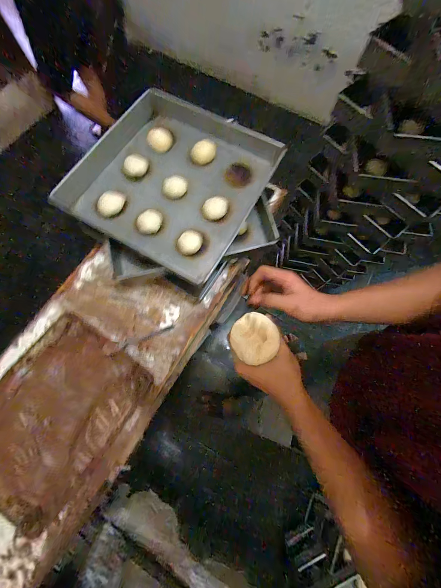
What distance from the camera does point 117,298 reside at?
652mm

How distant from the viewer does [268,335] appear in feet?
1.112

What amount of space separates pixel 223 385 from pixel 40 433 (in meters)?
0.422

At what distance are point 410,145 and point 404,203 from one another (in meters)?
0.175

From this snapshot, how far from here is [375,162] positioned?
0.590 meters

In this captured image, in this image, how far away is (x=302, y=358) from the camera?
1.273 ft

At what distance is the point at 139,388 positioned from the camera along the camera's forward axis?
23.20 inches

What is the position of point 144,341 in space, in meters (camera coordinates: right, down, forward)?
(-0.201, 0.123, 0.617)

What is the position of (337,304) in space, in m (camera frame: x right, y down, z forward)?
(0.181, 0.016, 0.376)

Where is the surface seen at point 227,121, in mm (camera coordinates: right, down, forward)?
(17, -457, 608)

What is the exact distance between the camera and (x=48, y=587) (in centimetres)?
48.9

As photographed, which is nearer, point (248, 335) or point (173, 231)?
point (248, 335)

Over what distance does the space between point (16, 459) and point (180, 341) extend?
41.3 centimetres

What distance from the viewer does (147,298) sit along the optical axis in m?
0.656

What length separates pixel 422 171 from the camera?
1.923 feet

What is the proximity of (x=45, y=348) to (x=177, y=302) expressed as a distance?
32.8cm

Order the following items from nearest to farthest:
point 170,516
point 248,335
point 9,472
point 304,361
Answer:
1. point 248,335
2. point 304,361
3. point 170,516
4. point 9,472

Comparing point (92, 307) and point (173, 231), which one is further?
point (92, 307)

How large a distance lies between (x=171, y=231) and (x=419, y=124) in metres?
0.585

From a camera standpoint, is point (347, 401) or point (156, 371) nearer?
point (347, 401)

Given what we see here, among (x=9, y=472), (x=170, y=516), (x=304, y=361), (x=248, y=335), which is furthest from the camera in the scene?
(x=9, y=472)

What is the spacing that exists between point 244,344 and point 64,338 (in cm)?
47.3

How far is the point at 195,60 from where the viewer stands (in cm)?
49.0
